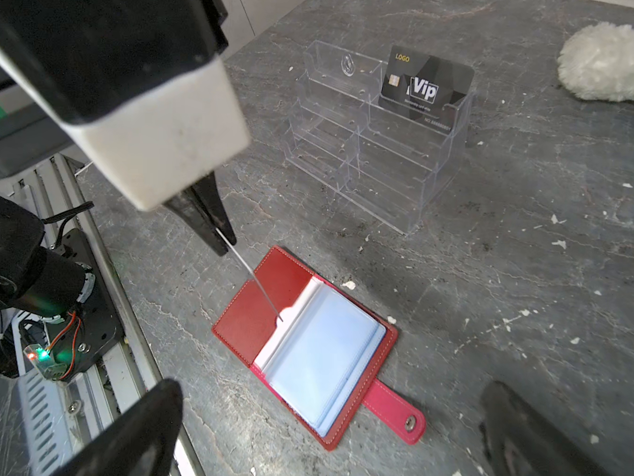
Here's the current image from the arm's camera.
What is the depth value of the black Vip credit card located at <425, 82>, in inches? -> That's 11.7 inches.
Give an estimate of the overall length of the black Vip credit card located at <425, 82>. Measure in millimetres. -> 81 millimetres.
